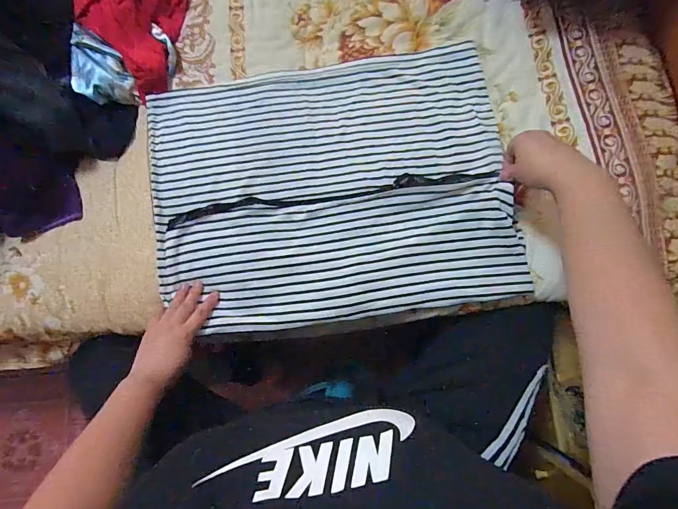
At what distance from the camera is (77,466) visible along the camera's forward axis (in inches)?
13.87

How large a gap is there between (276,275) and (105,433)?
279mm

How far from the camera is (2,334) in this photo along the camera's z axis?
0.576 m

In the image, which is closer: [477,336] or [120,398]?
[120,398]

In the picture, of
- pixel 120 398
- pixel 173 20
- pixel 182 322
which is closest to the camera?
pixel 120 398

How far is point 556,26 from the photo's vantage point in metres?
0.567

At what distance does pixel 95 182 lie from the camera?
1.915 feet

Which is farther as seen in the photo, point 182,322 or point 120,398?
point 182,322

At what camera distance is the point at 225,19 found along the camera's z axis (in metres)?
0.618

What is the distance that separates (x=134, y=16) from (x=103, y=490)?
64.4 cm

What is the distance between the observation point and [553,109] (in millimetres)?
553

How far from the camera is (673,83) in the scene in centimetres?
54.8

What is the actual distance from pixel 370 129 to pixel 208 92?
0.268m

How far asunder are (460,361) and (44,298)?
61.7cm

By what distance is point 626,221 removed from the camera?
1.115 feet

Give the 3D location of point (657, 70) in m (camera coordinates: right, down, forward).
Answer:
(0.455, -0.265, 0.552)

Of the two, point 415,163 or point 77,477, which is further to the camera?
point 415,163

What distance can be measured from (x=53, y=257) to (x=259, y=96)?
15.91 inches

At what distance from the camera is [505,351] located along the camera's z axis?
1.700ft

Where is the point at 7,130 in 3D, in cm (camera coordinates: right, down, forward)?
(-47.6, -17.7, 52.3)

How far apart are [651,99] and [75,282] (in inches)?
34.58

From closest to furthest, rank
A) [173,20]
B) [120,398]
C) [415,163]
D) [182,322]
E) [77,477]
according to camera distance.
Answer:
[77,477] → [120,398] → [182,322] → [415,163] → [173,20]

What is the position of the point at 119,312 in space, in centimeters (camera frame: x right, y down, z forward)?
(-33.1, 8.6, 55.6)
